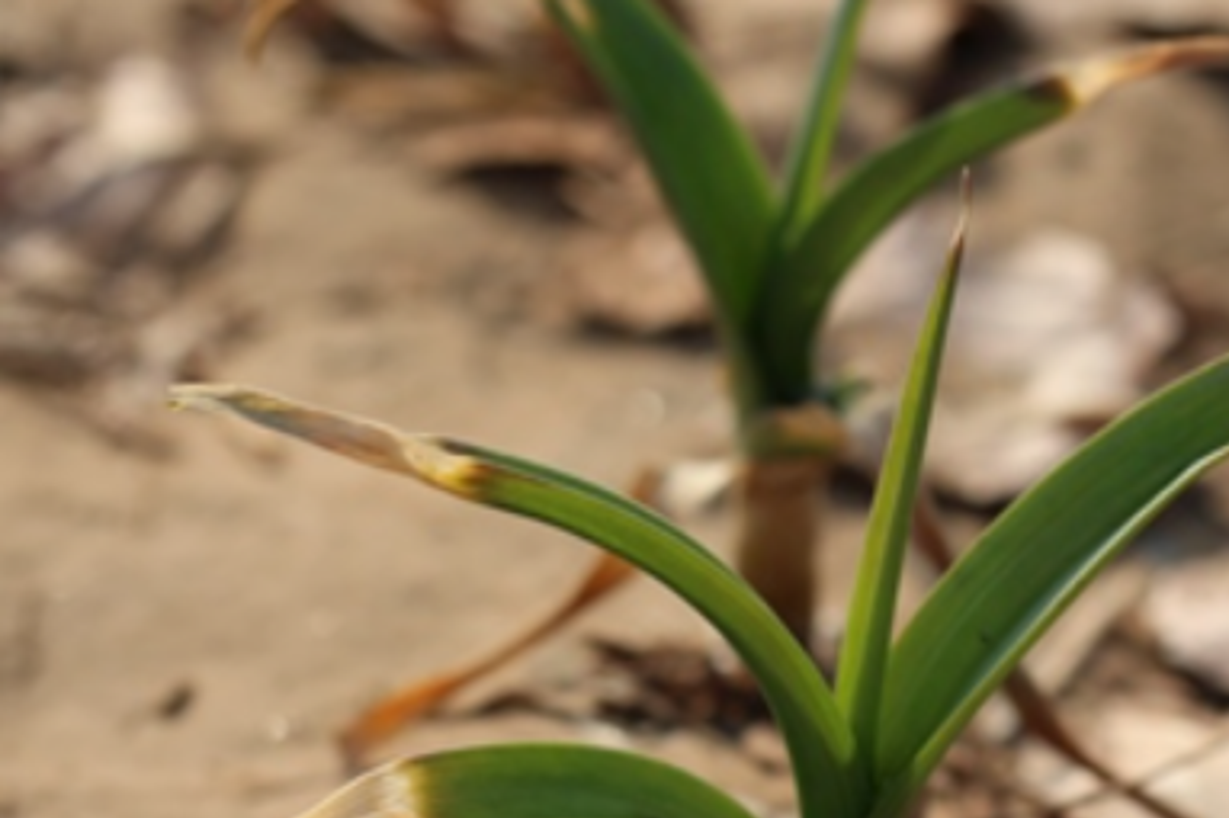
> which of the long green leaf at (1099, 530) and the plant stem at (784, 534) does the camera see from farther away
the plant stem
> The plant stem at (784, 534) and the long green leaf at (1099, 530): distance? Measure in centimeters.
about 14.4 centimeters
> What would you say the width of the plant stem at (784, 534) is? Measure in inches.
about 0.6 inches
